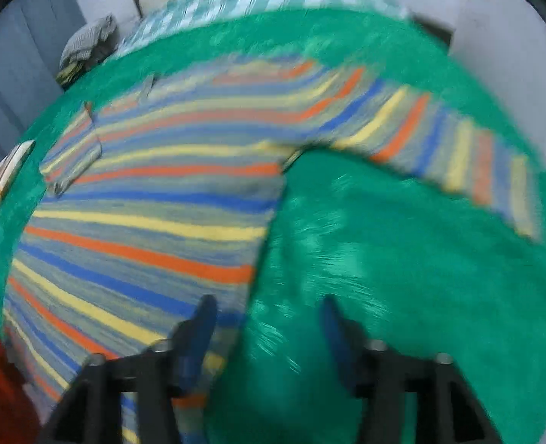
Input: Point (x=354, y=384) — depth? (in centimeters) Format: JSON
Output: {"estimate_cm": 6.0}
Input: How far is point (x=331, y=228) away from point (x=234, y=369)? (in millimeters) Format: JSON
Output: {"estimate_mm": 101}
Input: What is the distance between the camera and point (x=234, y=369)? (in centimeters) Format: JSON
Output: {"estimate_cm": 10.8}
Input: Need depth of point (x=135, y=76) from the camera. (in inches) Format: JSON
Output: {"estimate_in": 15.1}
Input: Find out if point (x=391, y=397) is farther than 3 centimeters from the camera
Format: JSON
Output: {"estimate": true}
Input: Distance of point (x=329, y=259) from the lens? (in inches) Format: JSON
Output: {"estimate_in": 5.3}
